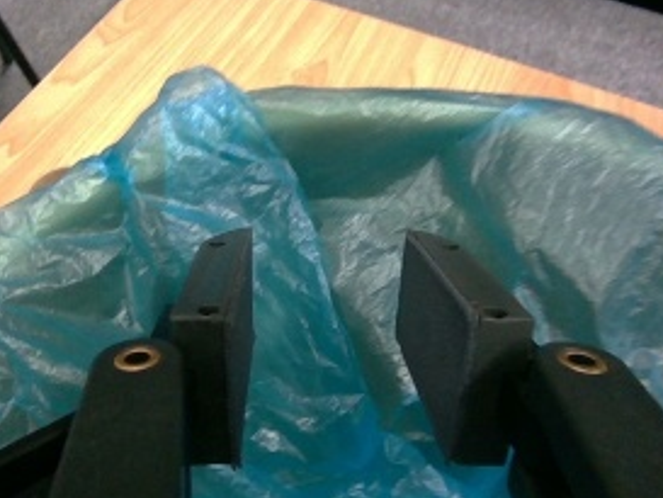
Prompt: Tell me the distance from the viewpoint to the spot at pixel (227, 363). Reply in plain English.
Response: Along the camera's viewing axis, the spot at pixel (227, 363) is 7.3 centimetres out.

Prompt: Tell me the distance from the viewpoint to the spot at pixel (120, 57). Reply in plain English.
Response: Along the camera's viewing axis, the spot at pixel (120, 57) is 40.0 centimetres out.

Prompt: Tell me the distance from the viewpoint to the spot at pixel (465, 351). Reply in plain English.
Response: Along the camera's viewing axis, the spot at pixel (465, 351) is 7.8 centimetres out.

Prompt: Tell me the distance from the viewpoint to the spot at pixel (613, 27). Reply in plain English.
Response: Along the camera's viewing axis, the spot at pixel (613, 27) is 131.1 centimetres out.

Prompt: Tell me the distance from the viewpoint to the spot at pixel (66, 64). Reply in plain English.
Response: Along the camera's viewing axis, the spot at pixel (66, 64) is 39.6 centimetres out.

